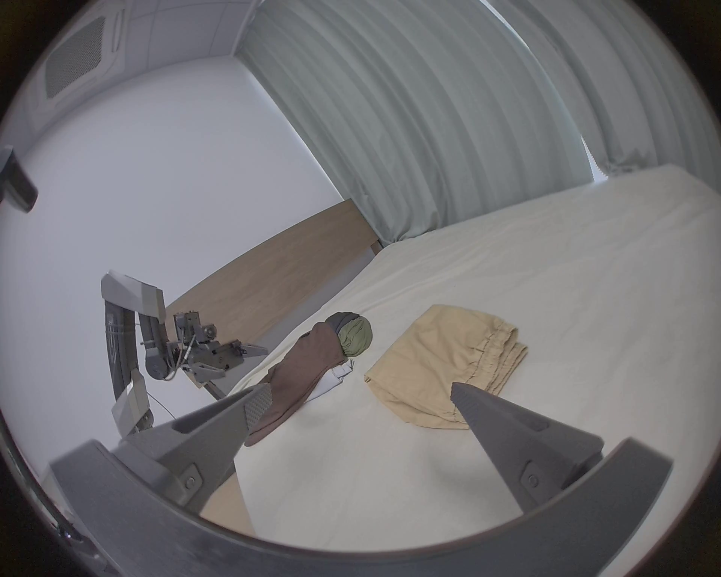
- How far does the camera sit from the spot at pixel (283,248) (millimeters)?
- 1066 mm.
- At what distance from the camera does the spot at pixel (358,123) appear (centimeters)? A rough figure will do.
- 102 cm.
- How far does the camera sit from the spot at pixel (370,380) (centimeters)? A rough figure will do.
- 37 cm.
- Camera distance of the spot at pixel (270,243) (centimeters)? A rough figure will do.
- 103 cm.
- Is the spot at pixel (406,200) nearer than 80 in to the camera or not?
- Yes.
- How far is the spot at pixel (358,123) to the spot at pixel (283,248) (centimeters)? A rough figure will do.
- 94 cm.
